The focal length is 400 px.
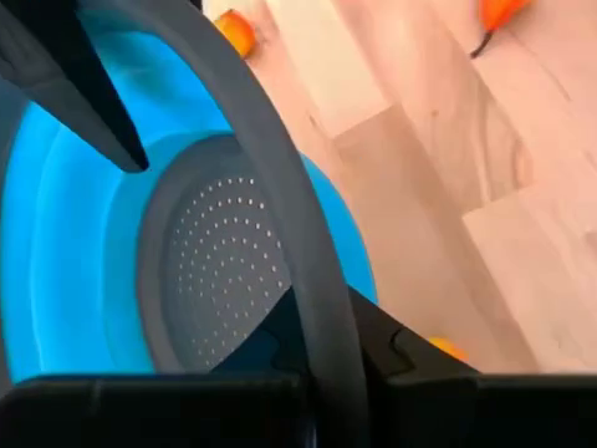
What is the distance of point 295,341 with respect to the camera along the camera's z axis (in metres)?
0.068

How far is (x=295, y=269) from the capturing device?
0.063 meters

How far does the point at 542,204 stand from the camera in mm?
215

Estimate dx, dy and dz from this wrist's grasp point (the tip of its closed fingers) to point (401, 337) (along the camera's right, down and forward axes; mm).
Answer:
(12, 0, -39)

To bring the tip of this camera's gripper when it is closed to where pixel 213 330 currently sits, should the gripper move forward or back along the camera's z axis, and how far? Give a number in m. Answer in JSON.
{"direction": "forward", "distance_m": 0.043}

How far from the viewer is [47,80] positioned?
0.102 m

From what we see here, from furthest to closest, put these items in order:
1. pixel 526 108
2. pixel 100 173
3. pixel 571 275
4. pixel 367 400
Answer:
pixel 526 108 > pixel 571 275 > pixel 100 173 > pixel 367 400

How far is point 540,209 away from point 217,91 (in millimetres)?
203

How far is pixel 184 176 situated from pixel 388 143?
13.8cm

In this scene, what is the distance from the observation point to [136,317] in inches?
6.94

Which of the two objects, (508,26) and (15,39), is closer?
(15,39)

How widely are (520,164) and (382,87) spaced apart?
0.304 feet

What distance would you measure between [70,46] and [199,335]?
4.25 inches

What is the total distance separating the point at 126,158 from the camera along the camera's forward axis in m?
0.122

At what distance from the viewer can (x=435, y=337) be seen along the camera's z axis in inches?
8.69

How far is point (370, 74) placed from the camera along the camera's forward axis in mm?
260

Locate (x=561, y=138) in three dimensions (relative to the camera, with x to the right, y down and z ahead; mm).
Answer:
(139, -45, 217)

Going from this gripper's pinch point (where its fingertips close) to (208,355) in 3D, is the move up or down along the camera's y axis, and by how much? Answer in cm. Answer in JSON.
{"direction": "down", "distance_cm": 3.1}

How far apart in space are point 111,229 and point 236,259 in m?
0.067

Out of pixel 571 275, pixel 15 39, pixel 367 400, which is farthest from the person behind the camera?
pixel 571 275

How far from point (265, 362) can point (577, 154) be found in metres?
0.221

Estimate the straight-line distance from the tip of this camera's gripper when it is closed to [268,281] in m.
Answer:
0.030

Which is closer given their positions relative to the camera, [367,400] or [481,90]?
[367,400]

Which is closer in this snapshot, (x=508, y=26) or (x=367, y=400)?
(x=367, y=400)

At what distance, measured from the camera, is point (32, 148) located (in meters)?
0.160

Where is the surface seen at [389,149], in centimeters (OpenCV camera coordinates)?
(5.5, -4.5, 24.7)

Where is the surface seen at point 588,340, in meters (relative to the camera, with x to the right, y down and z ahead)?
(0.141, 0.056, 0.198)
